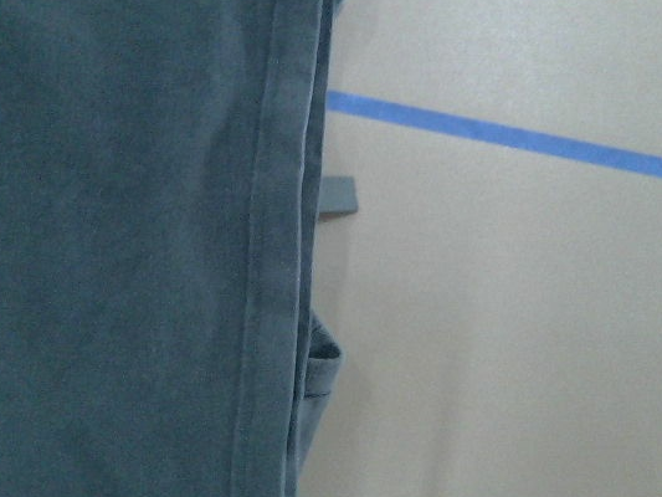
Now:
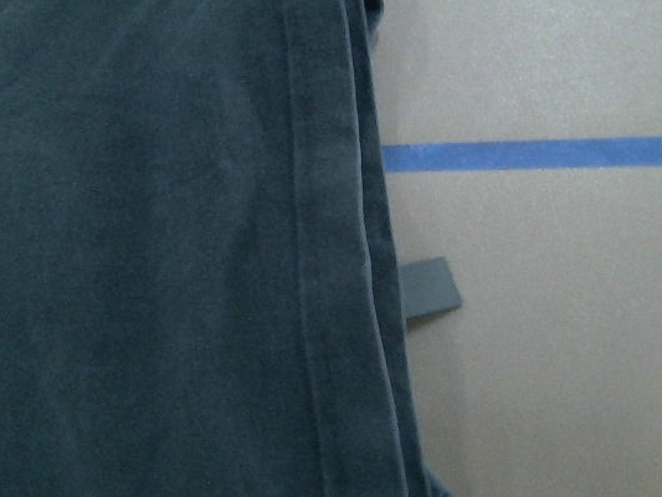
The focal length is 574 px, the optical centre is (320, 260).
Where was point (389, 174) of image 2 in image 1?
[328, 111]
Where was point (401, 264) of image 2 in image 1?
[324, 175]
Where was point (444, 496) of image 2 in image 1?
[319, 326]
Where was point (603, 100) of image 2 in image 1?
[482, 93]
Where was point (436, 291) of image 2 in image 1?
[342, 198]
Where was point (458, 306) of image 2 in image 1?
[355, 211]
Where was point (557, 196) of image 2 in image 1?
[436, 152]
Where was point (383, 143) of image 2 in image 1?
[328, 88]
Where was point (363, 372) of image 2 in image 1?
[284, 238]
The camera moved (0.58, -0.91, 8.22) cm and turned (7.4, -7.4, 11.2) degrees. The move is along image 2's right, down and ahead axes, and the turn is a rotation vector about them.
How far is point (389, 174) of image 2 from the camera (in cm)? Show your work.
In image 1: (328, 111)
Lens distortion: small
Without the rotation = (328, 111) rotated by (-7.4, 7.4, -11.2) degrees = (380, 181)
Shift in x = 380 - 389 = -9 px, too small to triangulate
Depth by eye ≈ 19.1 cm
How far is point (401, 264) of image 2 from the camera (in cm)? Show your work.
In image 1: (324, 175)
Lens distortion: small
Without the rotation = (324, 175) rotated by (-7.4, 7.4, -11.2) degrees = (388, 243)
Shift in y = 243 - 264 = -21 px
Pixels from centre = 243 - 260 = -17 px
Depth = (focal length * move down - pixels from centre * move ahead) / shift = (574 * (-0.91) - (-17) * 8.22) / (-21) = (-522.34 - (-139.74)) / (-21) = -382.6 / (-21) = 18.2 cm
